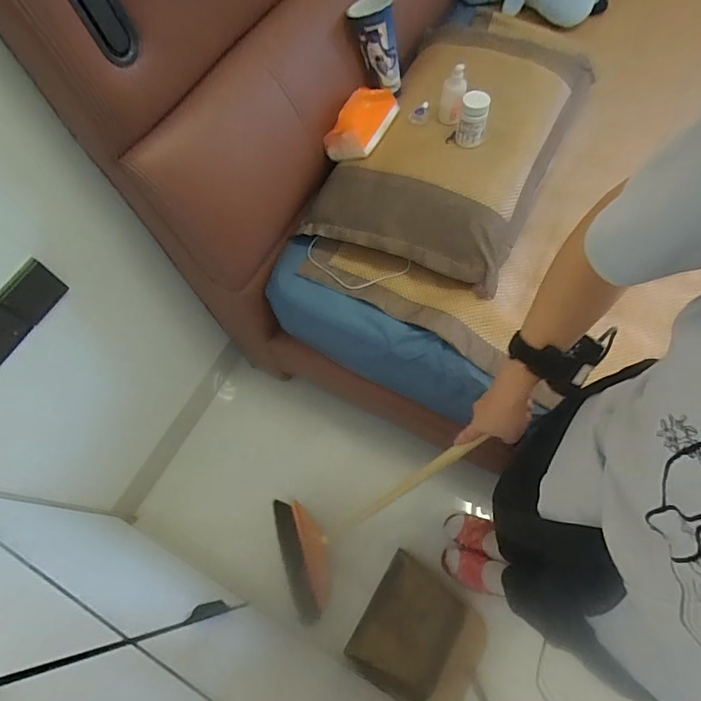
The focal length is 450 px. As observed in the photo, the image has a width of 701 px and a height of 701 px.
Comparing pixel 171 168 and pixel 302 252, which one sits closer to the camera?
pixel 171 168

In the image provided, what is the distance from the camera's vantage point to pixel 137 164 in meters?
0.69

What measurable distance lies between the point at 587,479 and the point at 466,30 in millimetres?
1073

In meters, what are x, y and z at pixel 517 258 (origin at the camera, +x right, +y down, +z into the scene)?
(0.339, -0.186, 0.903)

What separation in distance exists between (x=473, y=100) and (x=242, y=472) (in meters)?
1.19

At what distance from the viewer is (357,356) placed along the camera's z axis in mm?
957

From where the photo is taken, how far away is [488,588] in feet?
3.59

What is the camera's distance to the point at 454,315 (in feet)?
2.75

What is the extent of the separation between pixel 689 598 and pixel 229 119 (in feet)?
2.85

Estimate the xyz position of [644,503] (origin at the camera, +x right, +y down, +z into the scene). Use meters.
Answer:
(0.173, 0.090, 0.262)

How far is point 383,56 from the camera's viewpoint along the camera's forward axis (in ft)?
2.96

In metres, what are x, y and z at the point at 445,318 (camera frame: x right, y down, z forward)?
(0.178, -0.060, 0.837)

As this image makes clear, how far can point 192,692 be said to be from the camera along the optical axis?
0.52 metres

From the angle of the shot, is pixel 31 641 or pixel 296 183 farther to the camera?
pixel 296 183

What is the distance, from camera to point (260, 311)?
3.352ft

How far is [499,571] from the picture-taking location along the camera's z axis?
1102 mm

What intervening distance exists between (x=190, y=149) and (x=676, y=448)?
80.0 centimetres

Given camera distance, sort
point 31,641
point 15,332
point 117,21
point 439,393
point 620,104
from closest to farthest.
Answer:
point 31,641 < point 117,21 < point 15,332 < point 439,393 < point 620,104

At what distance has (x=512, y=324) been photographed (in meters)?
0.83

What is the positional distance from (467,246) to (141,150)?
0.56m

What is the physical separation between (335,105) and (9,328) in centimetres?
70.5

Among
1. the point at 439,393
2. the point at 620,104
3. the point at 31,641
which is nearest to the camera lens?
the point at 31,641

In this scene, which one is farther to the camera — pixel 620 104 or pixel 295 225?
pixel 620 104
